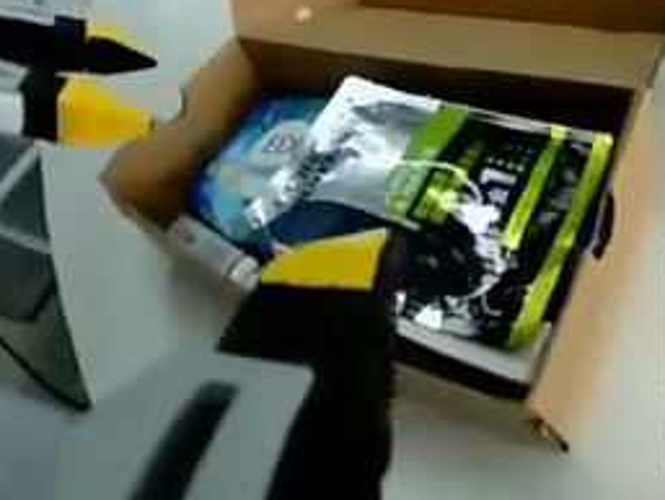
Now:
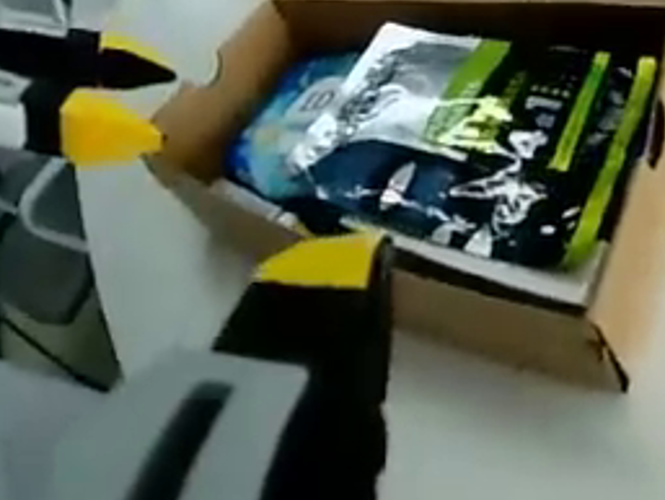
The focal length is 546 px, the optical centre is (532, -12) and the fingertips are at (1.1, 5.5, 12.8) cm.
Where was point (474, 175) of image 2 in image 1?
[427, 247]
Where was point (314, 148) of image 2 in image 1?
[273, 203]
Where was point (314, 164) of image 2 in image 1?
[272, 220]
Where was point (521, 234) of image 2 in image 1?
[469, 310]
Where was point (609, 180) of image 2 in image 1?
[557, 260]
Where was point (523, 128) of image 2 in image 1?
[477, 201]
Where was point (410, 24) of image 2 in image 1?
[371, 79]
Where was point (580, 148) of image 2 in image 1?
[532, 226]
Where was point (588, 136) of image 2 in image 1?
[540, 213]
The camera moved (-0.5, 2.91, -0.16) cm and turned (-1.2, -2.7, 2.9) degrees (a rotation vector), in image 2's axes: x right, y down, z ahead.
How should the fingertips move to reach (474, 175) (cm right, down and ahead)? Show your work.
Same point in image 1: (427, 247)
Lens distortion: too large to triangulate
Depth: about 21.4 cm
Right of the camera: about -2.4 cm
Down from the camera: about 7.7 cm
Offset = (right, down, depth) - fingertips = (-2.4, 7.7, 21.4) - (1.1, 5.5, 12.8) = (-3.5, 2.2, 8.6) cm
Would the fingertips close on that exact spot? no
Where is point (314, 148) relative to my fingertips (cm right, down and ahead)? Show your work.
Same point in image 1: (273, 203)
Lens distortion: too large to triangulate
Depth: about 24.1 cm
Right of the camera: about -10.6 cm
Down from the camera: about 7.8 cm
Offset = (right, down, depth) - fingertips = (-10.6, 7.8, 24.1) - (1.1, 5.5, 12.8) = (-11.7, 2.3, 11.3) cm
Would the fingertips close on that exact spot? no
